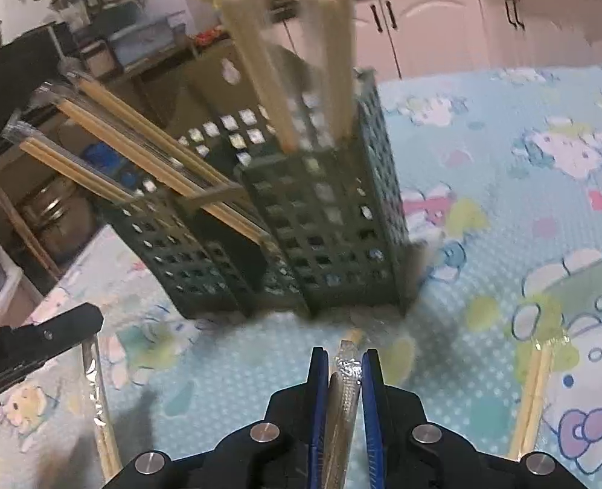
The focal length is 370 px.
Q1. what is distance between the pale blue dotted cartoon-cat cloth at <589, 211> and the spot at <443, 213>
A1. 0.111 m

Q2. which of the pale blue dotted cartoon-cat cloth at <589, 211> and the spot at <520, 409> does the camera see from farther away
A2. the pale blue dotted cartoon-cat cloth at <589, 211>

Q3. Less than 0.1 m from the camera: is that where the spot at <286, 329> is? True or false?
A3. false

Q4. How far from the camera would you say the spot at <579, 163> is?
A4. 0.245 m

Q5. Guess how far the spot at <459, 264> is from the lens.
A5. 0.211 m

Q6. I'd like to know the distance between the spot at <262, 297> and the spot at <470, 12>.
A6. 1.535 m

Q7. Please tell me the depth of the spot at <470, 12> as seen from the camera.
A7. 1.185 m

